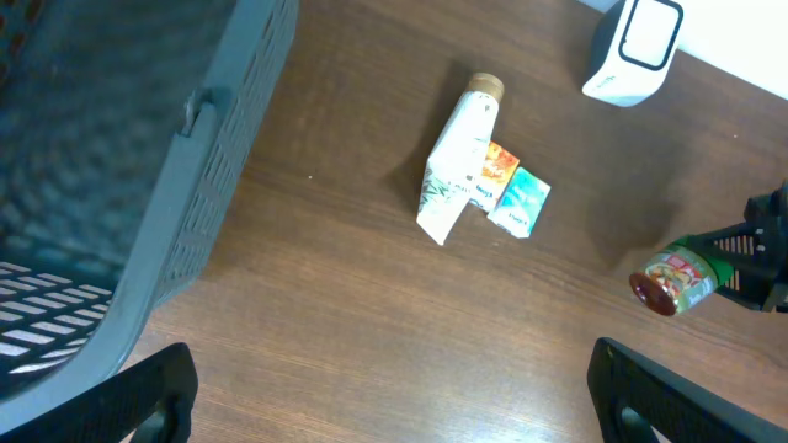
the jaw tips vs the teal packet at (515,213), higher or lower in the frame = lower
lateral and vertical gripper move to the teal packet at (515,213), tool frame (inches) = right: 5.7 / down: 5.2
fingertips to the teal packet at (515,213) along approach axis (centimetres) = 37.3
